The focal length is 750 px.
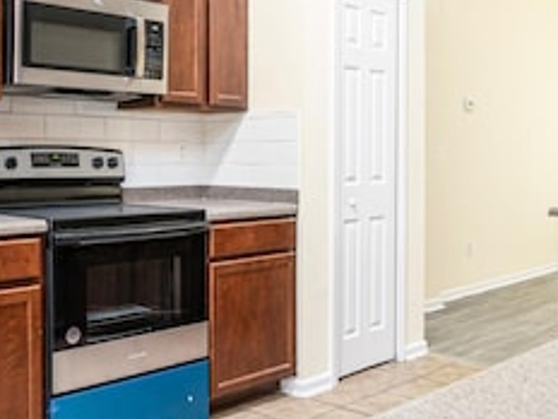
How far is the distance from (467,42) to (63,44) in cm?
426

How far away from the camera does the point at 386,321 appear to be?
4274mm

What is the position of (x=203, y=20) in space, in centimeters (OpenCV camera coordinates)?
(-37, -90, 352)

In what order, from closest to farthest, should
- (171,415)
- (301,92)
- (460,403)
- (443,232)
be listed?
(460,403)
(171,415)
(301,92)
(443,232)

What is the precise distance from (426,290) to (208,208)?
9.34 feet

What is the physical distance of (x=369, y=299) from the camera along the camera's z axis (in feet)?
13.6

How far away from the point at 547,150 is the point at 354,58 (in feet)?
15.3

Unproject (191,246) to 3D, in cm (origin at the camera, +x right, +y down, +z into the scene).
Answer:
(-38, 15, 309)

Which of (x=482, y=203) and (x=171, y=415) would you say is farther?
(x=482, y=203)

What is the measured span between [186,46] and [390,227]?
158 cm

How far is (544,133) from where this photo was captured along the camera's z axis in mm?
7901

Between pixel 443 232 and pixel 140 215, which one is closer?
pixel 140 215

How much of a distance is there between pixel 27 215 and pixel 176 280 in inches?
26.9

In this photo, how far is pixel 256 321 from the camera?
3.47m

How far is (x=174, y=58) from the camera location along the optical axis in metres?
3.38

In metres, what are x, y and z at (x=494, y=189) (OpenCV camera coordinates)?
(1.82, -0.19, 6.82)

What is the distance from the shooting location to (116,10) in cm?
298

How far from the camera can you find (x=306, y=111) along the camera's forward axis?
11.9ft

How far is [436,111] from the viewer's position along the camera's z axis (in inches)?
229

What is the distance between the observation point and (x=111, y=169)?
333 centimetres

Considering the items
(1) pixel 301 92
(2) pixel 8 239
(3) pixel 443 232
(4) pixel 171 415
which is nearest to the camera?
(2) pixel 8 239

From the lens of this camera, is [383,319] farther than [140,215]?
Yes

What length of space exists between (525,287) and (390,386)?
11.2 feet
